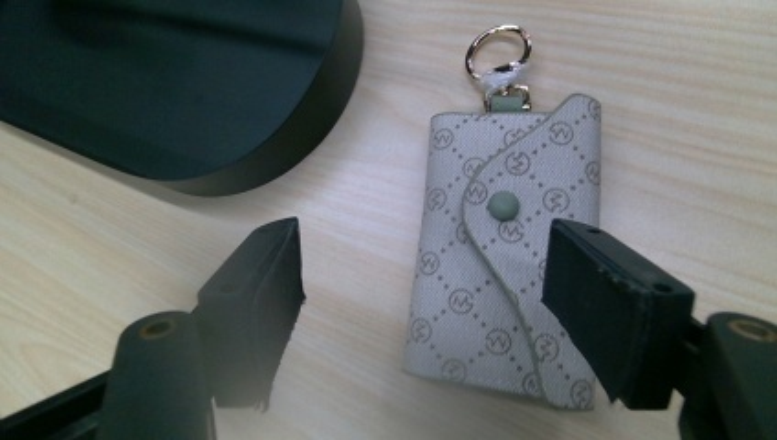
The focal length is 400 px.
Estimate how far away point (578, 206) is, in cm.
13.4
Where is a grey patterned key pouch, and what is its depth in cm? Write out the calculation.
Pixel: (514, 158)
Edges: (424, 213), (596, 218)
Span in pixels = √((596 − 424)² + (218 − 213)²) = 172 px
Real span ≈ 5.9 cm
Depth = focal length × real span ÷ span in pixels = 400 × 5.9 ÷ 172 = 13.7 cm
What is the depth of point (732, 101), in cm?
15.1
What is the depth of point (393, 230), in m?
0.174
